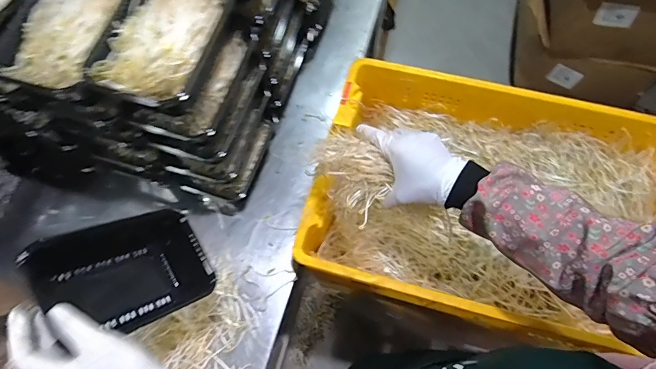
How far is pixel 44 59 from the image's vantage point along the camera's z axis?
1.475 ft

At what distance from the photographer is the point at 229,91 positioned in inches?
20.29

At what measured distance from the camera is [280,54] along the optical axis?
2.181 feet

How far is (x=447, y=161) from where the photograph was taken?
1.562ft

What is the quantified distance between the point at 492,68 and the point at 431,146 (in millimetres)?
1542

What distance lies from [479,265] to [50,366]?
60.3 cm

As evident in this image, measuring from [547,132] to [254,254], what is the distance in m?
0.57

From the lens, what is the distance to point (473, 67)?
180.3 cm

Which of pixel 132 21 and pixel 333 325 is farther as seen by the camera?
pixel 333 325

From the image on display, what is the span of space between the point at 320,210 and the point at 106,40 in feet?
1.18

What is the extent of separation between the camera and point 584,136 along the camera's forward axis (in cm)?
73.7

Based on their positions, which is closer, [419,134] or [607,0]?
[419,134]

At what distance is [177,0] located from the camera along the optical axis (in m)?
0.46

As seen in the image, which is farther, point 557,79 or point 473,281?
point 557,79

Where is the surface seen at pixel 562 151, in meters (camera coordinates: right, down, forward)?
(0.437, -0.061, 0.751)

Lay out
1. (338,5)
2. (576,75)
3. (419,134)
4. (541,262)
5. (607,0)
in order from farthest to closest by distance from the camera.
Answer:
(576,75) → (607,0) → (338,5) → (419,134) → (541,262)

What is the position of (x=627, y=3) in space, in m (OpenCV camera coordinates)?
(0.873, -0.527, 1.170)

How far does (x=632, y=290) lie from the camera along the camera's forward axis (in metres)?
0.35

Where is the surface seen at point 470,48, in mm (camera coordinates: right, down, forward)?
(644, -618, 1824)

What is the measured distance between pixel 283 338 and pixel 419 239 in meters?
0.69

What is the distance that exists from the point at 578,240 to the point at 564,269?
35 millimetres

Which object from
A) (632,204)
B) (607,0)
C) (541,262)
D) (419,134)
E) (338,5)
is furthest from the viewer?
(607,0)

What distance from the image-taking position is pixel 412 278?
0.66 metres
